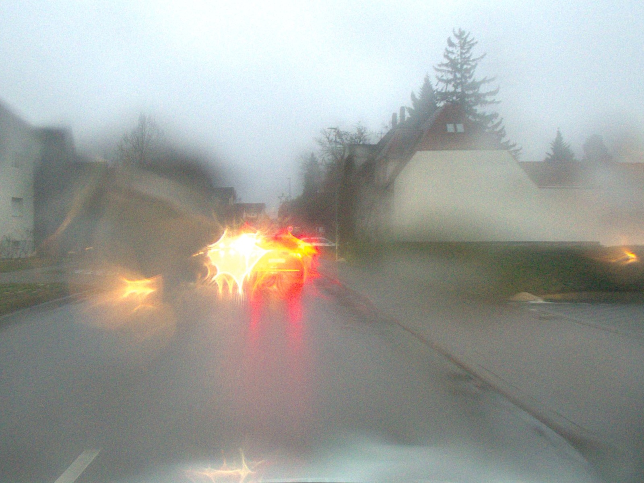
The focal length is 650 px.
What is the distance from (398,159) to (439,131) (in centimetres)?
325

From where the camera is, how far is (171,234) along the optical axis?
7363 cm

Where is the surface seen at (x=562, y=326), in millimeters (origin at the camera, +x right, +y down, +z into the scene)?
(3878, 1302, 10576)

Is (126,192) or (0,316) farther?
(126,192)

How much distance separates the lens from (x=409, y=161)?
140 feet

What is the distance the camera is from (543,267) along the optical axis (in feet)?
48.5

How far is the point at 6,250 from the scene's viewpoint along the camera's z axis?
38.8 meters

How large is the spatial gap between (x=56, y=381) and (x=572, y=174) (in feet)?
136

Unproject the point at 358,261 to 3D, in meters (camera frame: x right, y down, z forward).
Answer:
(1.91, 0.97, 34.28)

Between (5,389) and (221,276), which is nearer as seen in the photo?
(5,389)

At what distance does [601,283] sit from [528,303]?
2180 millimetres

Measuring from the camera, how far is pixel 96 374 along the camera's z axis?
24.5 ft

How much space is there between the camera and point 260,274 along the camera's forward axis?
19.9m

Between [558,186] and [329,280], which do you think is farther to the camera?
[558,186]

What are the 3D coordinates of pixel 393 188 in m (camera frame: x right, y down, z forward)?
(4.64, -3.34, 42.63)

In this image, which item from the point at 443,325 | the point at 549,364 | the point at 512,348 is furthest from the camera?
the point at 443,325

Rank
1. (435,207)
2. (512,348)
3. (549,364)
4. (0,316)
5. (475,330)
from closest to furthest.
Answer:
(549,364), (512,348), (475,330), (0,316), (435,207)

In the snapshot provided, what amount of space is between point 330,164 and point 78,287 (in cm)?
2645

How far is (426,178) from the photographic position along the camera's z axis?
4255cm

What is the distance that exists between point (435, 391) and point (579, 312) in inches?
245

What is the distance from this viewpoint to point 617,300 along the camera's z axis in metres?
14.6

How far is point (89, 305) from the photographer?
1521 cm

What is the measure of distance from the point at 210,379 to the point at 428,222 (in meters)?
36.3
